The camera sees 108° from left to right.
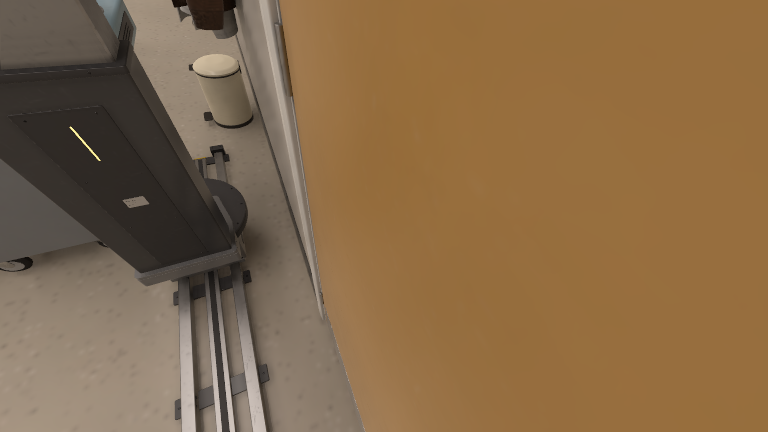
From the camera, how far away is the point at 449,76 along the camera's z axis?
0.092 metres

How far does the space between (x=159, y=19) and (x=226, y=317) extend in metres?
3.235

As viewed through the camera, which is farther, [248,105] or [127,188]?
[248,105]

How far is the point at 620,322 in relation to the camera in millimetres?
62

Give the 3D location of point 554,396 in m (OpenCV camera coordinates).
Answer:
(0.051, 0.054, 0.086)

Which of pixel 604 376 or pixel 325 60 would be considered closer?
pixel 604 376

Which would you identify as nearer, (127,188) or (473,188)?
(473,188)

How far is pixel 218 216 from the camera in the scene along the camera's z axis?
3.242ft

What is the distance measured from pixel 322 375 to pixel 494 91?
1.210 meters

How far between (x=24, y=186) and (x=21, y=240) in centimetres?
28.5

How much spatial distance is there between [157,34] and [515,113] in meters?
3.652

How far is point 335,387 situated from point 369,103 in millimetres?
1148

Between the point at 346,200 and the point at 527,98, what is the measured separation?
21.6 centimetres

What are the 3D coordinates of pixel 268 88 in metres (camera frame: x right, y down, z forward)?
(-0.313, -0.346, 0.772)

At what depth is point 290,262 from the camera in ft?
4.409

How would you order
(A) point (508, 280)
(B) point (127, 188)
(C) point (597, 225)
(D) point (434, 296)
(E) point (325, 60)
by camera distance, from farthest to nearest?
(B) point (127, 188) > (E) point (325, 60) > (D) point (434, 296) > (A) point (508, 280) > (C) point (597, 225)

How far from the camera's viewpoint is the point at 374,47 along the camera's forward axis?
0.135m

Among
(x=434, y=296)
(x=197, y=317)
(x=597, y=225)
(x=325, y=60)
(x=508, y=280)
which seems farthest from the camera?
(x=197, y=317)

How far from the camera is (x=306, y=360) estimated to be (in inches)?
43.24

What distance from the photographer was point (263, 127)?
1.802m

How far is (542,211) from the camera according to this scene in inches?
2.85

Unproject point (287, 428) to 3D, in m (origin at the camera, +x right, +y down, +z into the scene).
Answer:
(-0.327, 0.721, 0.966)

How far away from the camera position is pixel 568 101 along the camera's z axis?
0.060 metres
